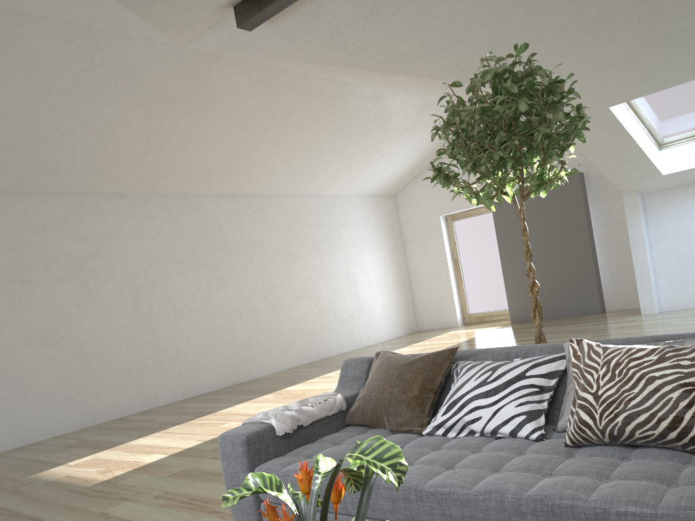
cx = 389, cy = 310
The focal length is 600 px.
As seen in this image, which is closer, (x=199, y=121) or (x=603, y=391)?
(x=603, y=391)

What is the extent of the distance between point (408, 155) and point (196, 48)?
17.2 feet

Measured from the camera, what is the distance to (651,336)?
2.21 meters

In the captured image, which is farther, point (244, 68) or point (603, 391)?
point (244, 68)

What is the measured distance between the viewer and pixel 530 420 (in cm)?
215

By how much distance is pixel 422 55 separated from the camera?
5804 millimetres

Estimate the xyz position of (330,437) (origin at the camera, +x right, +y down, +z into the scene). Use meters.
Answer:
(-0.26, 0.57, 2.68)

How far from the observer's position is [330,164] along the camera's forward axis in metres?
9.58

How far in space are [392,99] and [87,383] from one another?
18.2 ft

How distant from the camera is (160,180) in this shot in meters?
7.82

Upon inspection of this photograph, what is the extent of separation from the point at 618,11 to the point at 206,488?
194 inches

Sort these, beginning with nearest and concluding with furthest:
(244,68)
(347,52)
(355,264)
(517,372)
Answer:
(517,372), (347,52), (244,68), (355,264)

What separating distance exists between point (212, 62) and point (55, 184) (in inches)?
94.3

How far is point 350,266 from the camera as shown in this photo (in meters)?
10.9

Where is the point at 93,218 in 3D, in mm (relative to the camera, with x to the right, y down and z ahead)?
(-3641, -1137, 7412)

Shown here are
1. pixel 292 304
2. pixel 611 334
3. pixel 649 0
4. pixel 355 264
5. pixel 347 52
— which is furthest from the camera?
pixel 355 264

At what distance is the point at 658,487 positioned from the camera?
1547 millimetres

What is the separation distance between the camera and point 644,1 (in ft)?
16.2

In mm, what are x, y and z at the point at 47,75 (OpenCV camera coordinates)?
(-3112, -2138, 5481)

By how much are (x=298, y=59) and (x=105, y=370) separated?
4327 mm

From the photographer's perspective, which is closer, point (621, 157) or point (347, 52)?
point (347, 52)

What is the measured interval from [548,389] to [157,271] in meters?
6.85

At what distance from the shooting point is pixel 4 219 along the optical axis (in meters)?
6.66
